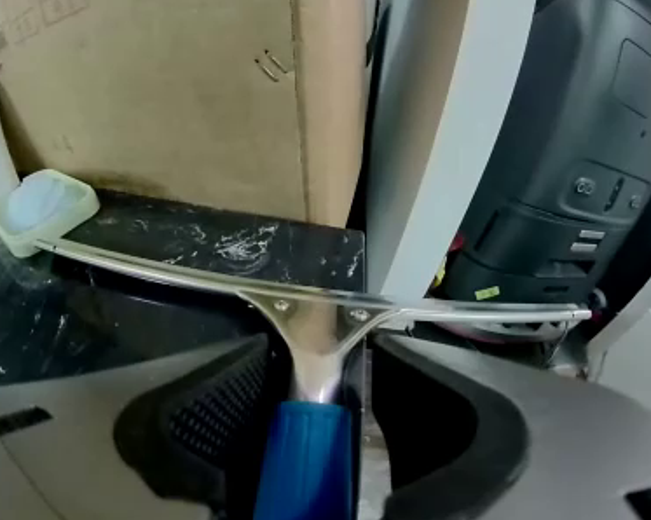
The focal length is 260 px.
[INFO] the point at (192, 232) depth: 0.19 m.
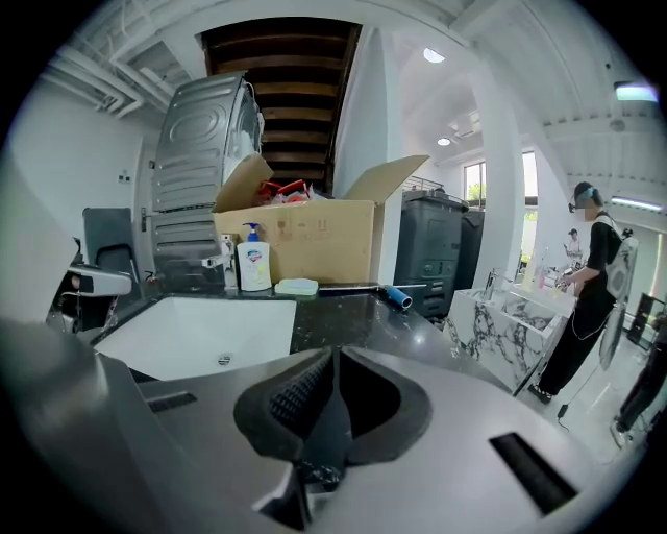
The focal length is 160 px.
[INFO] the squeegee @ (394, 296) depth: 0.43 m.
